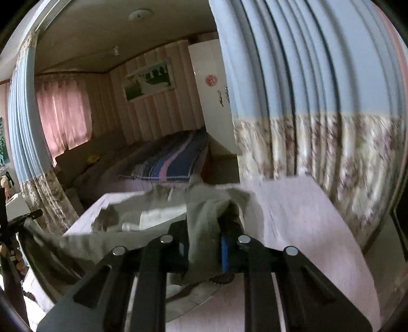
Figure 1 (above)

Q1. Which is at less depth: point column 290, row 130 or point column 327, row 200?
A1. Point column 327, row 200

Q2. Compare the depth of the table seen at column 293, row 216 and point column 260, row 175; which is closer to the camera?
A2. The table seen at column 293, row 216

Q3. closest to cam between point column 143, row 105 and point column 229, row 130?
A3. Point column 229, row 130

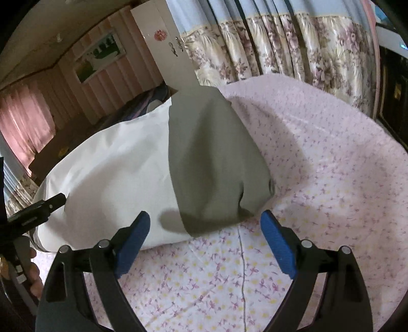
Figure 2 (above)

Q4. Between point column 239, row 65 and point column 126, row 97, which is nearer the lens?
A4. Point column 239, row 65

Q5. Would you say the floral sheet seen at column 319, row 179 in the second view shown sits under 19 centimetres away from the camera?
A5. Yes

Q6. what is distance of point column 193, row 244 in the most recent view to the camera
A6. Around 14.2 centimetres

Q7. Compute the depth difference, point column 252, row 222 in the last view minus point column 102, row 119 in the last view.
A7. Around -259.2 centimetres

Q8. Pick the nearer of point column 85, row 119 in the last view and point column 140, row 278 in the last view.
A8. Point column 140, row 278 in the last view

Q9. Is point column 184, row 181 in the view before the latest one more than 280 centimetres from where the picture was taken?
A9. No

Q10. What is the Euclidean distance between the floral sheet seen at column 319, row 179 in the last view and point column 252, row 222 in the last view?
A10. Around 8.5 centimetres

